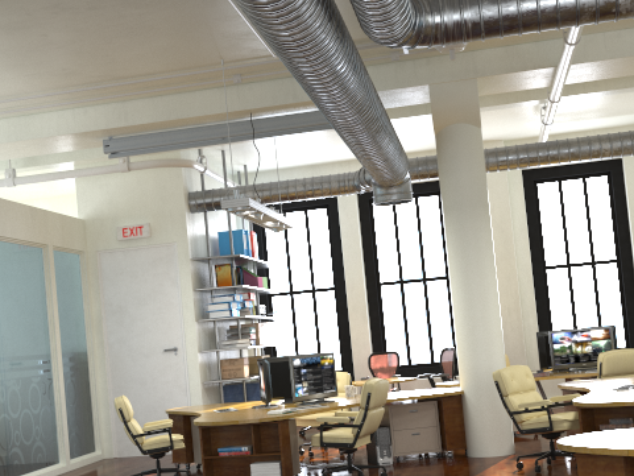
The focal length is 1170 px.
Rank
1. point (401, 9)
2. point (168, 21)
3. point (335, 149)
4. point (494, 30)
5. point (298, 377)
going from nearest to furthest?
1. point (401, 9)
2. point (494, 30)
3. point (168, 21)
4. point (298, 377)
5. point (335, 149)

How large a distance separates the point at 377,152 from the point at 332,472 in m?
3.35

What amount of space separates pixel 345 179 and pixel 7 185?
15.8 ft

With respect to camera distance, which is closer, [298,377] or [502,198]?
[298,377]

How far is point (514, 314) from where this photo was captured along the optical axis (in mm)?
19436

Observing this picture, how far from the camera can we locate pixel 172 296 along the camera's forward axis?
54.9 ft

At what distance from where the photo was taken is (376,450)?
13.1 meters

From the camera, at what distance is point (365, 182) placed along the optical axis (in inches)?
637

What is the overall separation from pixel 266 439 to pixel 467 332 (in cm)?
281

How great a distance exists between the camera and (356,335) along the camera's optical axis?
2000 cm

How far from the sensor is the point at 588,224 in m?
19.9

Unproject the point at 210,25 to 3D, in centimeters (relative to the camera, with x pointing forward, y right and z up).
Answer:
(1090, -100, 197)

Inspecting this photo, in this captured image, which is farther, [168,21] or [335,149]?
[335,149]

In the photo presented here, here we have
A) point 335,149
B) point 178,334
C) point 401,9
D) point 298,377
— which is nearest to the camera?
point 401,9

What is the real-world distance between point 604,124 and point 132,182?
7.62 meters

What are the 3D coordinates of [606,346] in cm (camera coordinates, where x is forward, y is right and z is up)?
(1561, 372, -141)

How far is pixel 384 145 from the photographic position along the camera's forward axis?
40.3 ft

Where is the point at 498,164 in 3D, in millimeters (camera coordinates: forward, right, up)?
(15795, 2363, 962)

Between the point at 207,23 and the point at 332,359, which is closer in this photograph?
the point at 207,23

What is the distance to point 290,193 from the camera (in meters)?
16.8

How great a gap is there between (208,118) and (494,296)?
384 cm

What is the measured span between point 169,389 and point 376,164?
211 inches

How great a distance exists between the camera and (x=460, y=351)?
1329 centimetres
